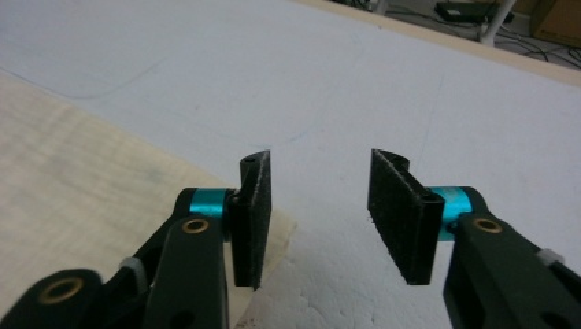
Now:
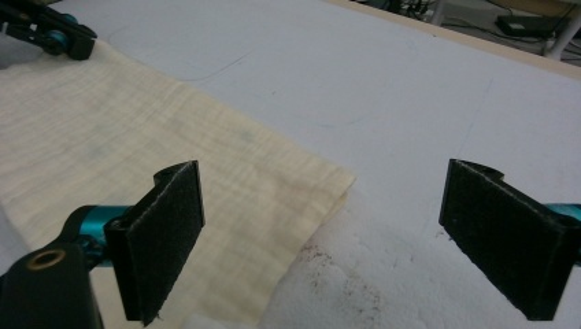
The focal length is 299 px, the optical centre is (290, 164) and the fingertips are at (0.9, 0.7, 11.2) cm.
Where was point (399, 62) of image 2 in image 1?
[344, 59]
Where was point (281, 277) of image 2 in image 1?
out of view
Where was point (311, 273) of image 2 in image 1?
out of view
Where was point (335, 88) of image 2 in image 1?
[271, 96]
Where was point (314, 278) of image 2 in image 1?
out of view
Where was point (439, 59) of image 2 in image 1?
[387, 54]
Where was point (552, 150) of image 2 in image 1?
[512, 153]
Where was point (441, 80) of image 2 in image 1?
[391, 78]
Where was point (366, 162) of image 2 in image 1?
[312, 191]
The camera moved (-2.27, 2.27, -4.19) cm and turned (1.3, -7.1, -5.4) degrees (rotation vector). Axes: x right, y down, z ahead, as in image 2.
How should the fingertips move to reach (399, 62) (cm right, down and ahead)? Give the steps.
Match in image 1: (344, 59)
Lens distortion: small
Corrected for the turn = (344, 59) rotated by (-1.3, 7.1, 5.4) degrees = (392, 71)
Disparity in y = 71 - 62 = 9 px, too small to triangulate
Depth ~ 28.6 cm
Right of the camera = (x - centre x) * depth / focal length = (399 - 290) * 28.6 / 299 = 10.4 cm
Down from the camera = (y - centre y) * depth / focal length = (62 - 164) * 28.6 / 299 = -9.8 cm
Offset = (right, down, depth) - fingertips = (10.4, -9.8, 28.6) - (0.9, 0.7, 11.2) = (9.5, -10.5, 17.4) cm
Would the fingertips close on that exact spot? no
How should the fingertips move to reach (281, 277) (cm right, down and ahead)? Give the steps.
Match in image 1: out of view, so can't triangulate
Depth ~ 15.0 cm
Right of the camera = (x - centre x) * depth / focal length = (281 - 290) * 15.0 / 299 = -0.5 cm
Down from the camera = (y - centre y) * depth / focal length = (277 - 164) * 15.0 / 299 = 5.7 cm
Offset = (right, down, depth) - fingertips = (-0.5, 5.7, 15.0) - (0.9, 0.7, 11.2) = (-1.4, 5.0, 3.8) cm
Would the fingertips close on that exact spot? no
